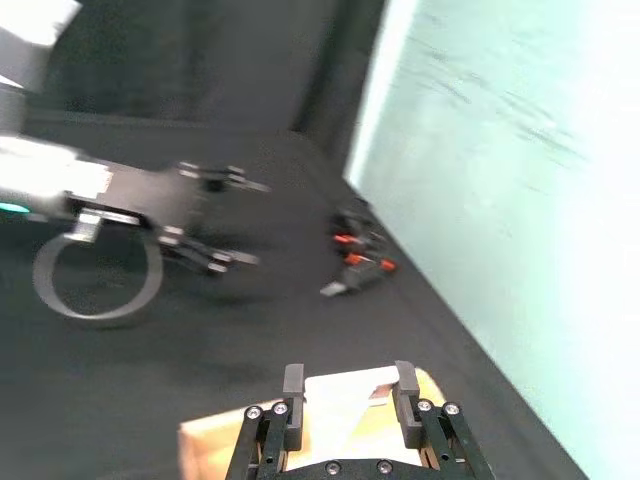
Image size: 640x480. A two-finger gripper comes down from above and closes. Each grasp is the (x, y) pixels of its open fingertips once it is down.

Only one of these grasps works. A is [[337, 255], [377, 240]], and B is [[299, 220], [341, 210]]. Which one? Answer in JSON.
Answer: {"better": "A", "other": "finger_hits_object"}

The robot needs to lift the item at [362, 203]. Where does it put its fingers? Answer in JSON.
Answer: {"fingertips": [[325, 239], [392, 255]]}

